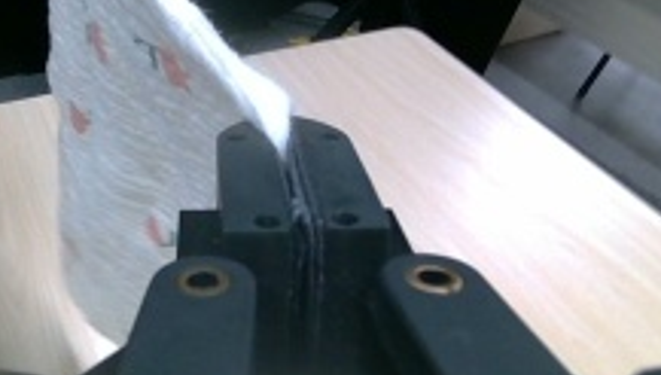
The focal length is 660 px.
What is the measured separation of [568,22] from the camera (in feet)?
5.847

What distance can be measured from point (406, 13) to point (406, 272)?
65.37 inches

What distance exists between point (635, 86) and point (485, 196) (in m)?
1.713

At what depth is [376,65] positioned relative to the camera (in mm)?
750

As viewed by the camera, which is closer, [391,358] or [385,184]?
[391,358]

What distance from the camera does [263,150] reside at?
98 millimetres

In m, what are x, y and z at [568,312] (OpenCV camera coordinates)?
(0.170, 0.090, 0.529)

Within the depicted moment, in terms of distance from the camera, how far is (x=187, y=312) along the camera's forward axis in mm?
64

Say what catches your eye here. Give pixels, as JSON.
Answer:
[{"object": "cloth", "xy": [138, 89]}]

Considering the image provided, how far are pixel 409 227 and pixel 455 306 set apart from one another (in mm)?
500

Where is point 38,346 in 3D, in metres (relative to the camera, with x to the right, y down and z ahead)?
(-0.192, 0.105, 0.419)

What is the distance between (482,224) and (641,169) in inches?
54.71

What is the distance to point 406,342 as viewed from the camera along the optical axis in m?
0.066

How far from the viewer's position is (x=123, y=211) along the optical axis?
0.189m

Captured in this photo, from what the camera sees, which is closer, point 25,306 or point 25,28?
point 25,306

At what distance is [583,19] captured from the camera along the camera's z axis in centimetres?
174.4

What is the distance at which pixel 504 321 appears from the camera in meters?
0.067

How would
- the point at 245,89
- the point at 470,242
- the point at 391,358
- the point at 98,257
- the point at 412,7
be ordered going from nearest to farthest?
the point at 391,358 < the point at 245,89 < the point at 98,257 < the point at 470,242 < the point at 412,7
